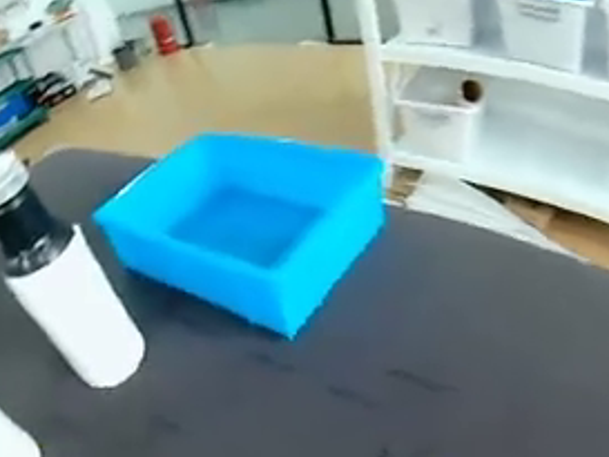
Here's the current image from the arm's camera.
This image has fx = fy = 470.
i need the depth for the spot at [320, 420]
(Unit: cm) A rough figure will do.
30

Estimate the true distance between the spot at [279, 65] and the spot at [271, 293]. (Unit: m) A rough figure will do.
3.29

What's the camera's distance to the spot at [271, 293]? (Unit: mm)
328

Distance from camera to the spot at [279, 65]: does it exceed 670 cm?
No.

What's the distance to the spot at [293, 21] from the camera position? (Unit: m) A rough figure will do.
3.73

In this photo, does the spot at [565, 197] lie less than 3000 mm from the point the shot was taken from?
Yes.

